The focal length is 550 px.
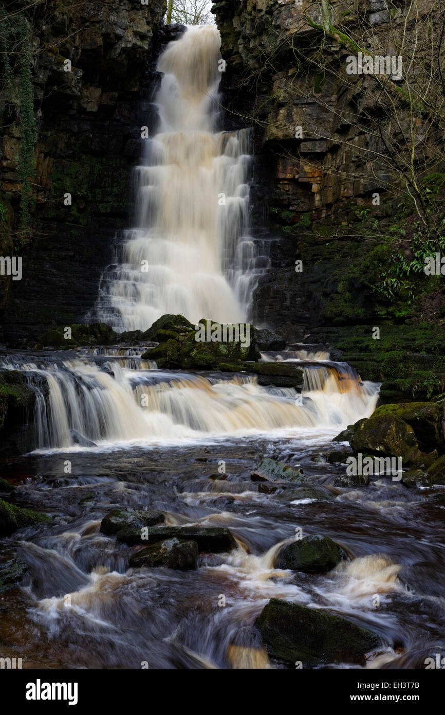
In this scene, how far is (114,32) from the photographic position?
22.2m

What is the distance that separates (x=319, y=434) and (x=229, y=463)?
3118 millimetres

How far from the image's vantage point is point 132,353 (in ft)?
50.2

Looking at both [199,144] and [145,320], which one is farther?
[199,144]

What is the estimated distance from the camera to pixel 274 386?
518 inches

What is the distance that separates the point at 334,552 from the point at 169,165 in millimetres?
22072

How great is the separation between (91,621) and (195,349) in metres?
10.4

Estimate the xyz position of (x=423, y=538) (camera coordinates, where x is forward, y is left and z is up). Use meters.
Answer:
(5.70, -2.07, -1.87)

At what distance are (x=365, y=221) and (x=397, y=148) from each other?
104 inches

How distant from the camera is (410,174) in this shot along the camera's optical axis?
1288 cm

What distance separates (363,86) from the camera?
65.2 ft

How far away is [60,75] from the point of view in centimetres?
2108

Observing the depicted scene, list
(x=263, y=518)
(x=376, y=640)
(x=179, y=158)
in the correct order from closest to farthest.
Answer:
(x=376, y=640) < (x=263, y=518) < (x=179, y=158)

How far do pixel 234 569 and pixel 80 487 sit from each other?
298 cm

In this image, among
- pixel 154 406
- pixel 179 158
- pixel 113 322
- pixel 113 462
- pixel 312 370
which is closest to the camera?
pixel 113 462

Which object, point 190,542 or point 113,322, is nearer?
point 190,542

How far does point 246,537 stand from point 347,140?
760 inches

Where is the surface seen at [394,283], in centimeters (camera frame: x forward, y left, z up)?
(1695, -529, 228)

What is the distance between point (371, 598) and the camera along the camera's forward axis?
4.50 metres

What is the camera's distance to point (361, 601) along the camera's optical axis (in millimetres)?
4434

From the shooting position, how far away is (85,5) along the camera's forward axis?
2161 centimetres

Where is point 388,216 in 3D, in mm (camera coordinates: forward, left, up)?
(19516, -5874, 4984)

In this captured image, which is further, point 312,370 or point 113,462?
point 312,370
